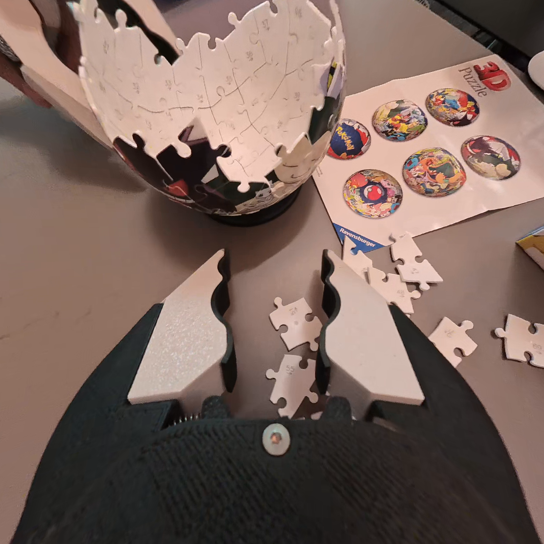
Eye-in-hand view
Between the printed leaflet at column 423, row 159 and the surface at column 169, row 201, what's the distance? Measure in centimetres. 21.0 centimeters.
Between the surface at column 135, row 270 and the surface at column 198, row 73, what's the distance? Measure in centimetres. 14.4 centimeters.
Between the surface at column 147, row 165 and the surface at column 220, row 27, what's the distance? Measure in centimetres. 26.7 centimeters.
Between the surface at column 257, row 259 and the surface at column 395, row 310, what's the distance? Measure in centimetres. 10.8 centimeters.
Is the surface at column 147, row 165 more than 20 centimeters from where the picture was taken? No.
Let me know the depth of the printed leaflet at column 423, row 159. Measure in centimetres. 19.3 centimeters.
